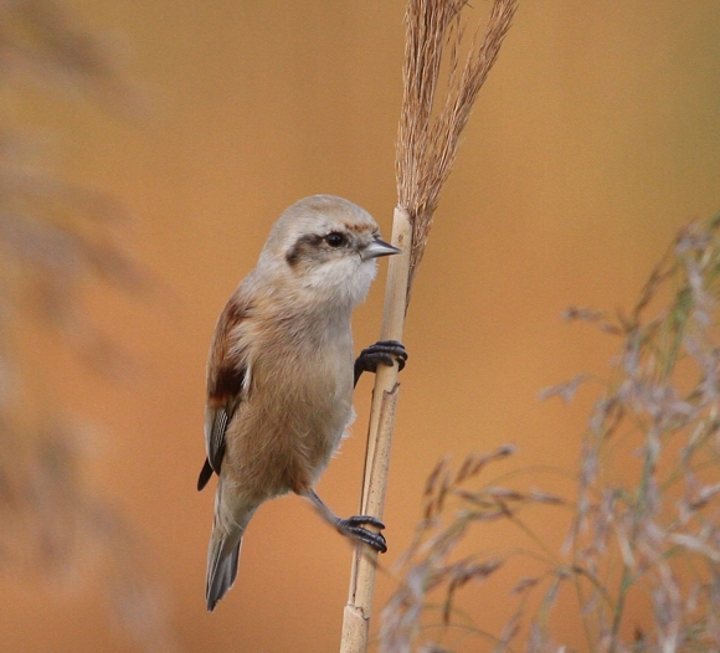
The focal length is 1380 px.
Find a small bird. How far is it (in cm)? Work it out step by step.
Position in the image: (291, 374)
Endpoints: (212, 608), (335, 199)
Apparent span = √((335 - 212)² + (608 - 199)²) = 427 px
Physical span ≈ 10.3 cm
Depth = focal length · physical span / apparent span = 1380 · 10.3 / 427 = 33.3 cm
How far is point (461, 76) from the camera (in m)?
0.276
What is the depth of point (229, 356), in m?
0.339
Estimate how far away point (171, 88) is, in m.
0.405
